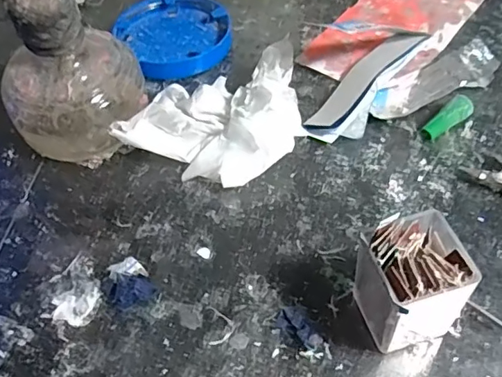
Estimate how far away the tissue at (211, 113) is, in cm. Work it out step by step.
Opposite edges: (109, 132), (293, 55)
True size: about 11.3 cm
Apparent size = sqrt((293 - 109)^2 + (132 - 55)^2) = 199 px
Focal length: about 510 px
Distance from the camera = focal length * true size / apparent size = 510 * 11.3 / 199 = 29.0 cm
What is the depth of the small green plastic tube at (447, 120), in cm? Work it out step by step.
Opposite edges: (428, 137), (470, 99)
True size: about 3.2 cm
Apparent size = sqrt((470 - 428)^2 + (137 - 99)^2) = 57 px
Distance from the camera = focal length * true size / apparent size = 510 * 3.2 / 57 = 28.6 cm
